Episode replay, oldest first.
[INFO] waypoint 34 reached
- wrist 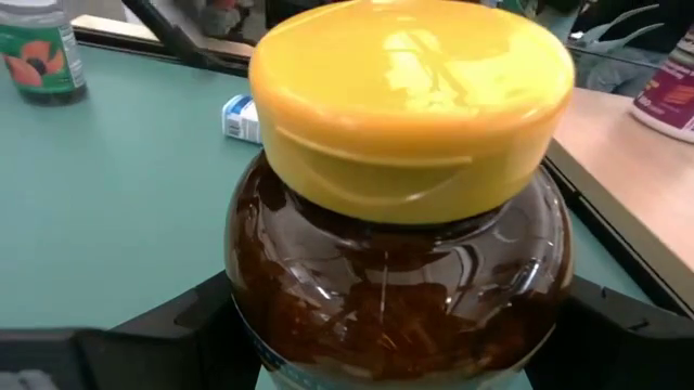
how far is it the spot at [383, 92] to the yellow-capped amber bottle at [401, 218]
20 mm
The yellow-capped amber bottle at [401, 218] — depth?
58 mm
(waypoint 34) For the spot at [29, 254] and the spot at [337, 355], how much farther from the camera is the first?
183 mm
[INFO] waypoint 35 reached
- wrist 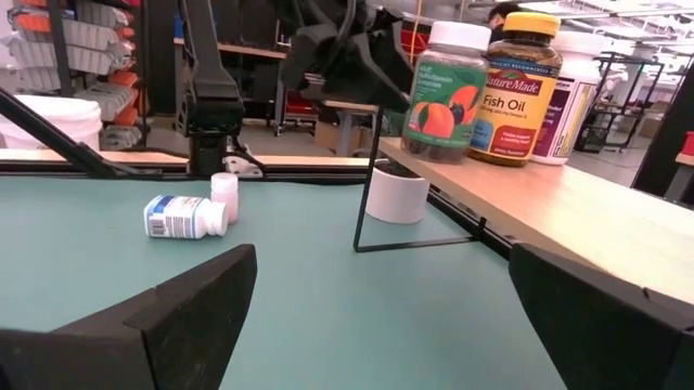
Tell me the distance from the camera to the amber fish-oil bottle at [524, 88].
309 mm
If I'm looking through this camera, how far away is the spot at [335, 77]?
303 mm
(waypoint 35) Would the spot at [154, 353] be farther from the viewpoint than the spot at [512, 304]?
No
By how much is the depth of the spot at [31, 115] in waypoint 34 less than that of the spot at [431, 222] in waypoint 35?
195 mm
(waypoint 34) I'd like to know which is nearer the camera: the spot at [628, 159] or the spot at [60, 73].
The spot at [628, 159]
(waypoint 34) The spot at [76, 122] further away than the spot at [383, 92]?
Yes
